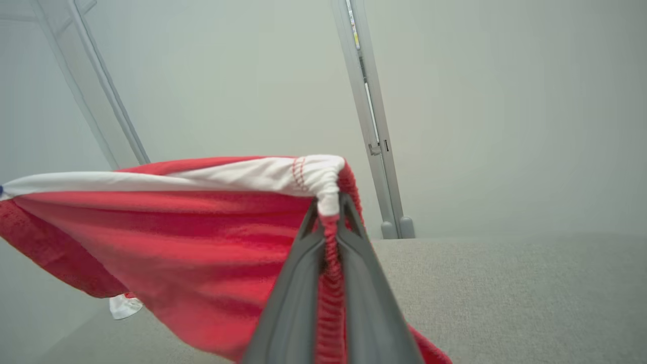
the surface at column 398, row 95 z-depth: 64.9 centimetres
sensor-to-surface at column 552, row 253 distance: 34.4 centimetres
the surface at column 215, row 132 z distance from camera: 87.2 centimetres
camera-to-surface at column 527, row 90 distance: 55.6 centimetres
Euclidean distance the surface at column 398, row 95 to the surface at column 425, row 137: 13.4 centimetres
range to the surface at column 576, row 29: 48.5 centimetres
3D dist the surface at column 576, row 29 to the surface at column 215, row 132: 100.2 centimetres
